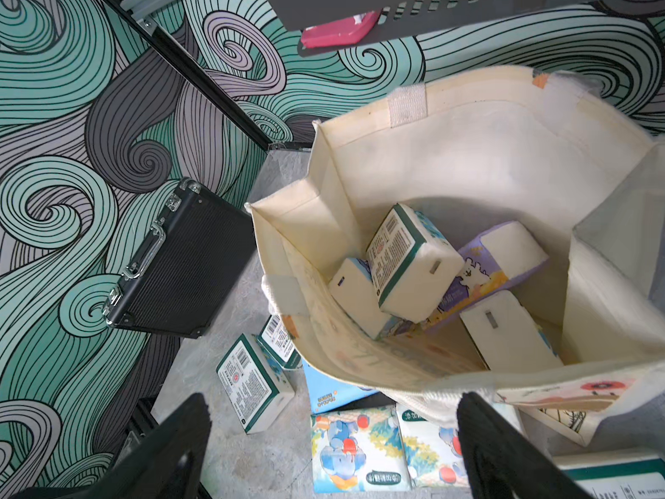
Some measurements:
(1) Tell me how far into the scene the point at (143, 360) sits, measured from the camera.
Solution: Depth: 71.3 centimeters.
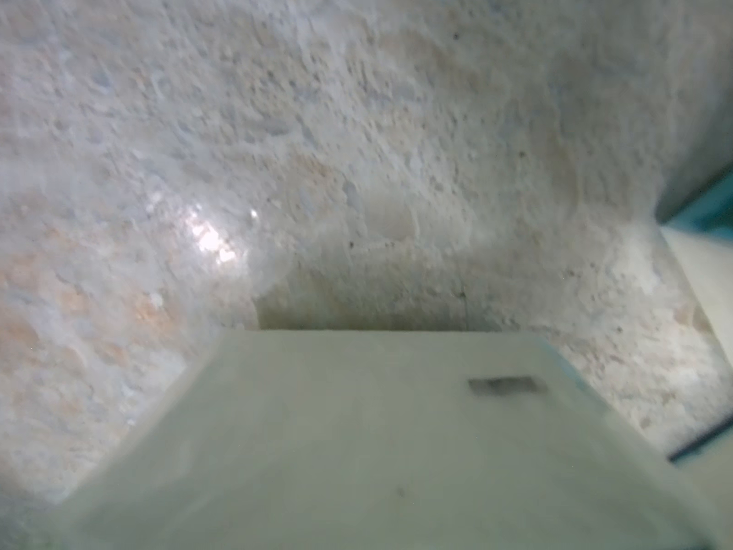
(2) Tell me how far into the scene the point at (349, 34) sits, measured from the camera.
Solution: Depth: 7.4 centimeters.
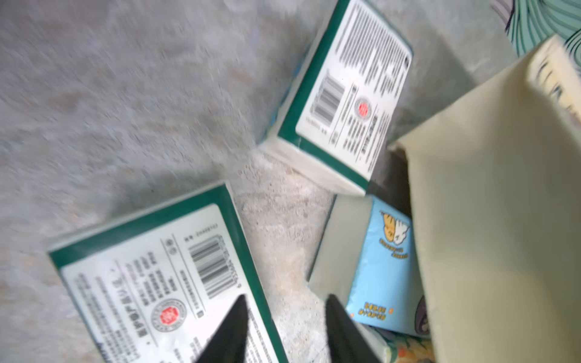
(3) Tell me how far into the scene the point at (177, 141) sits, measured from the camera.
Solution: Depth: 16.7 centimeters.
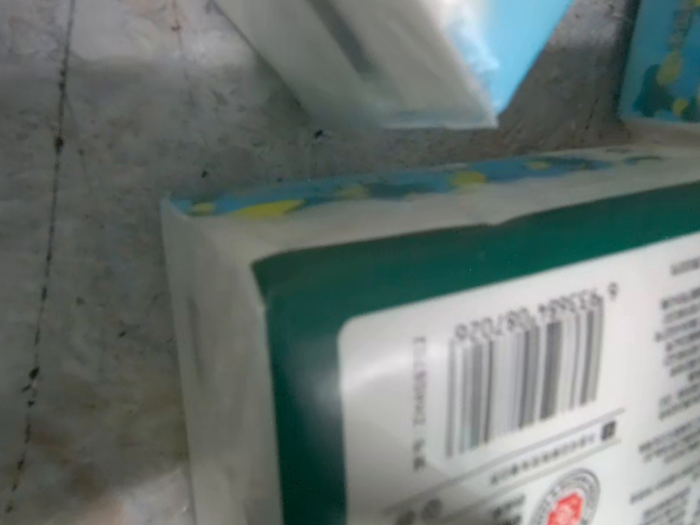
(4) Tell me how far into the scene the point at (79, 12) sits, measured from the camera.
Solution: Depth: 9.6 centimeters.
